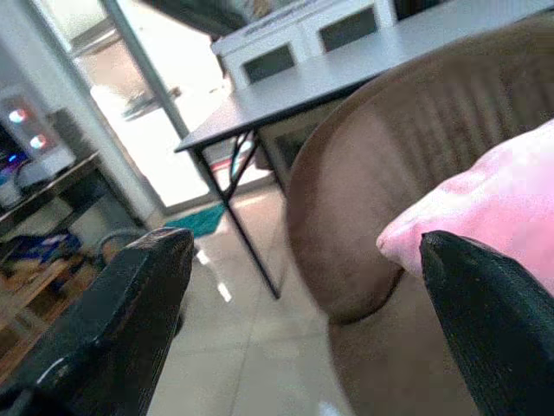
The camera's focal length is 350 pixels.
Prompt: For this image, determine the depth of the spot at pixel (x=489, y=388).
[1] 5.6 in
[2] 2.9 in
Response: [2] 2.9 in

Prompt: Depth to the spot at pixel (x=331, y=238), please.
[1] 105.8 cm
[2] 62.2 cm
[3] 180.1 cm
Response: [2] 62.2 cm

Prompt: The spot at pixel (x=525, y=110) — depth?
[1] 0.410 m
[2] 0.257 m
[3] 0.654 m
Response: [3] 0.654 m

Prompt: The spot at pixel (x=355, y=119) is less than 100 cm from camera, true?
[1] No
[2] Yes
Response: [2] Yes

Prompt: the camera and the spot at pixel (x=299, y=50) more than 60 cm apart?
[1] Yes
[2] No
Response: [1] Yes

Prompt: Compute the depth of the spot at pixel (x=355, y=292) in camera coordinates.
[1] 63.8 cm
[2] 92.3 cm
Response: [1] 63.8 cm

